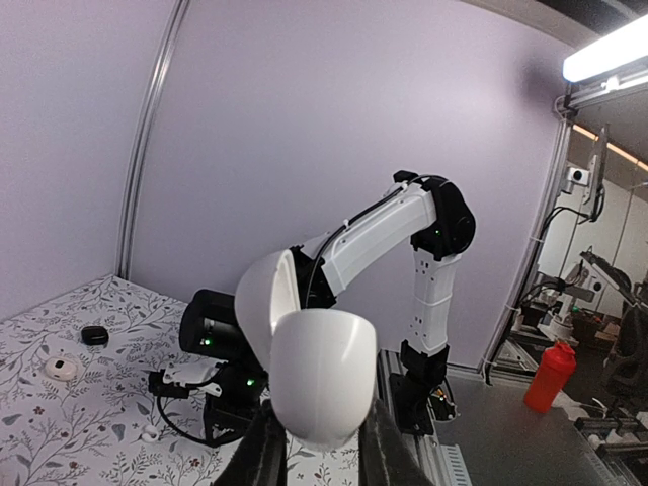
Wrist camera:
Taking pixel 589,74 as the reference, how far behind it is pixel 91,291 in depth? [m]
About 0.217 m.
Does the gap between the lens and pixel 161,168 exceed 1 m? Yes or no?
no
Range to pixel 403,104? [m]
It's roughly 0.736 m from the lens.
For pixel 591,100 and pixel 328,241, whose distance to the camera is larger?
Looks like pixel 591,100.
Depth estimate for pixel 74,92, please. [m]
It's about 0.519 m away.
